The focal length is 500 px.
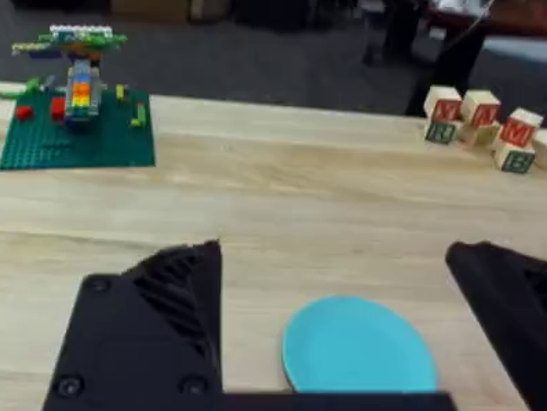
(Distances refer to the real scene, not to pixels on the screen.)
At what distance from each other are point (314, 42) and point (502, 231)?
2.762m

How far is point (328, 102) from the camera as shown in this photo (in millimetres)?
2535

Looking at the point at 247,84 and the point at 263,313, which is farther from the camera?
the point at 247,84

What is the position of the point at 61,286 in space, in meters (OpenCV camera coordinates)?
(-0.176, 0.067, 0.400)

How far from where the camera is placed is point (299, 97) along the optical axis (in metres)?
2.538

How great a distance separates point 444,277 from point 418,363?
0.109 m

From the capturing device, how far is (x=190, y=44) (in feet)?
9.415

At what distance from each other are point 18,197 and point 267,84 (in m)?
2.229

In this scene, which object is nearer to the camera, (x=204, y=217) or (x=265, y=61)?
(x=204, y=217)

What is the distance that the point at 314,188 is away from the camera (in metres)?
0.550

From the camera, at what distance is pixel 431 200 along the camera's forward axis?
0.562 meters

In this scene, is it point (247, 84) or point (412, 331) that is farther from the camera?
point (247, 84)

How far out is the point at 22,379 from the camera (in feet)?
1.100

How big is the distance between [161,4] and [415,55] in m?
1.522

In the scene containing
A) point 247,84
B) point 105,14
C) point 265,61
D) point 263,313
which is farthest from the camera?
point 105,14

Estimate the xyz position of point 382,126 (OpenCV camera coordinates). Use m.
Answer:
(0.139, -0.102, 0.670)

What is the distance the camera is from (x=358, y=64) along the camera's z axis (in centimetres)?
292.6

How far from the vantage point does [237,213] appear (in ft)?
1.641

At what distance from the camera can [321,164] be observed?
0.586 metres

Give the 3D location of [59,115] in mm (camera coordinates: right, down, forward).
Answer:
(-247, -105, 562)

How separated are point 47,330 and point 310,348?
0.666 feet

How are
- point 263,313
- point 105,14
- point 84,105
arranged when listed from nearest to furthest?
point 263,313
point 84,105
point 105,14

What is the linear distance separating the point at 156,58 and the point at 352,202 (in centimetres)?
240.9
